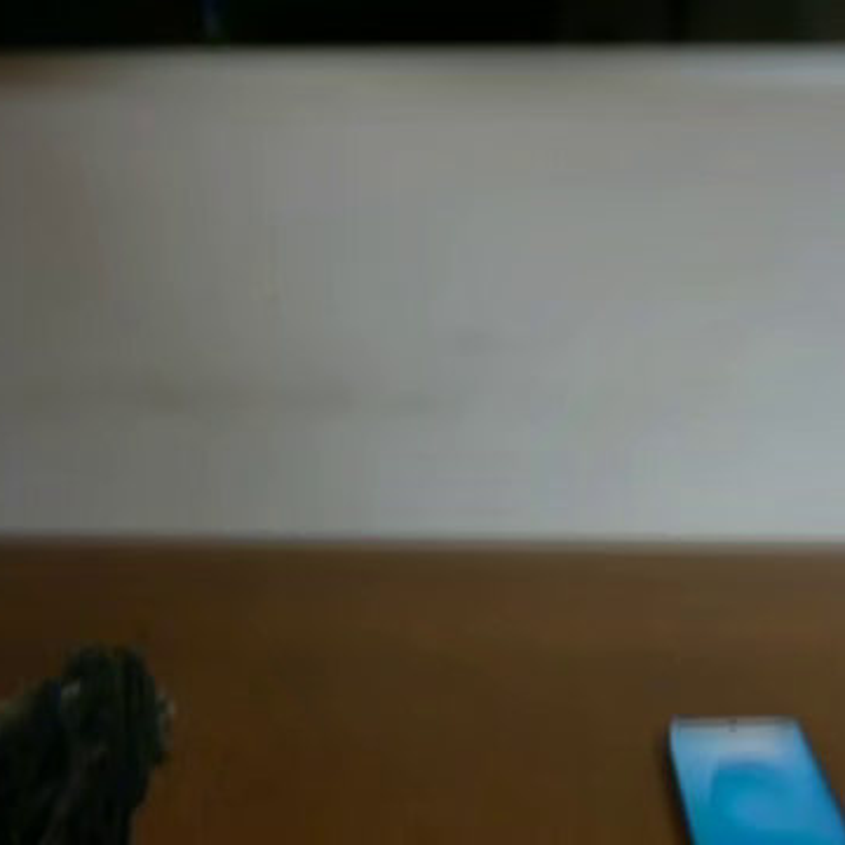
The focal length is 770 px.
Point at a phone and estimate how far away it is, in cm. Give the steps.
Position in the image: (756, 799)
Endpoints: (677, 781), (825, 781)
Apparent size = 825 - 677 = 148 px
Real size ≈ 7.5 cm
Distance = focal length · real size / apparent size = 770 · 7.5 / 148 = 39.0 cm
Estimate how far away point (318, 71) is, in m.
0.55
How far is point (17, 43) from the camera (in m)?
0.57
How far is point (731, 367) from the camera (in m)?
0.61
